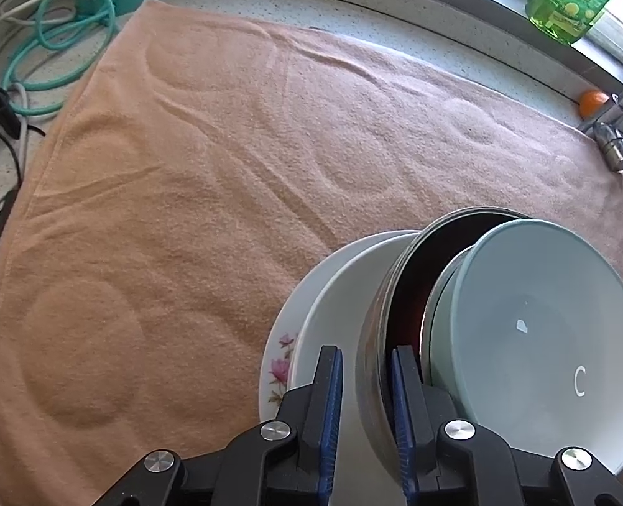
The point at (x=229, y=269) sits 22.5 centimeters from the camera.
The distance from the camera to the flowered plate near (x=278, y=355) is 18.8 centimeters.
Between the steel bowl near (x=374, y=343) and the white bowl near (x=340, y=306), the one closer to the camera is the steel bowl.
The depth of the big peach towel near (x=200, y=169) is 24.6 centimeters.
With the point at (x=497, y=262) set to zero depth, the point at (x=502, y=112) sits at 23.4 centimeters.
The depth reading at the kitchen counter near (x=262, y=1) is 40.9 centimeters.
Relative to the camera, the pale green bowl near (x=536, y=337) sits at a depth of 13.3 centimeters.
